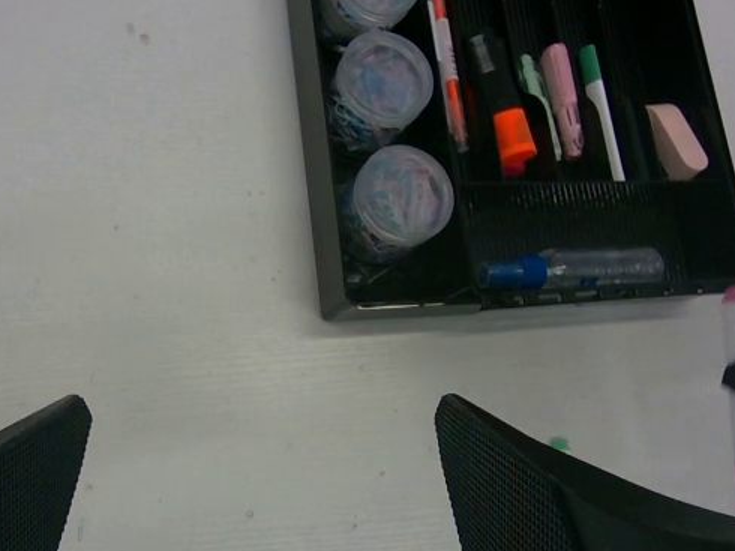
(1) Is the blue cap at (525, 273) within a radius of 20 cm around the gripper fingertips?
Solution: no
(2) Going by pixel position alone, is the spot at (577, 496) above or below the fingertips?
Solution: below
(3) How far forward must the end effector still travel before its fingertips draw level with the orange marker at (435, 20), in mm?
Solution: approximately 373 mm
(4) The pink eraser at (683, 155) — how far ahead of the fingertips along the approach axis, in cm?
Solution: approximately 28.3 cm
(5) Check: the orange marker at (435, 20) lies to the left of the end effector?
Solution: no
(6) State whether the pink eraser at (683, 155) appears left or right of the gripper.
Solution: right
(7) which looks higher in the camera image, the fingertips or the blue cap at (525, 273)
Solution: the blue cap at (525, 273)
